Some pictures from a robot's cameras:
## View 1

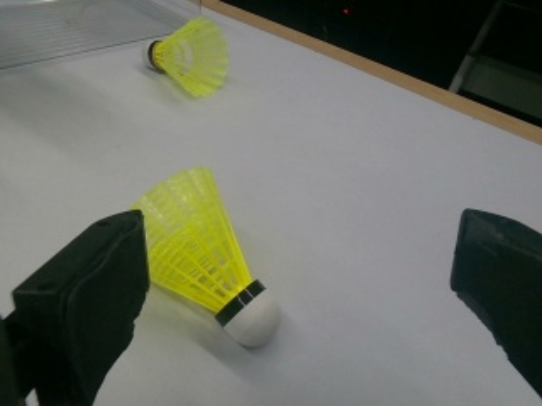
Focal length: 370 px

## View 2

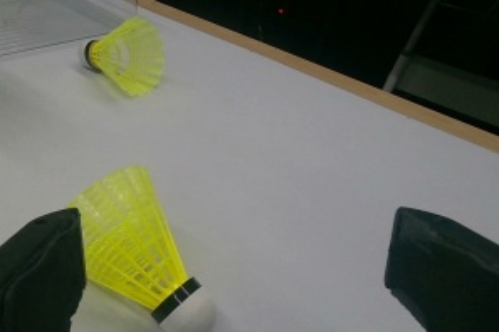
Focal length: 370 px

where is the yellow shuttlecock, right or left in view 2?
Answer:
left
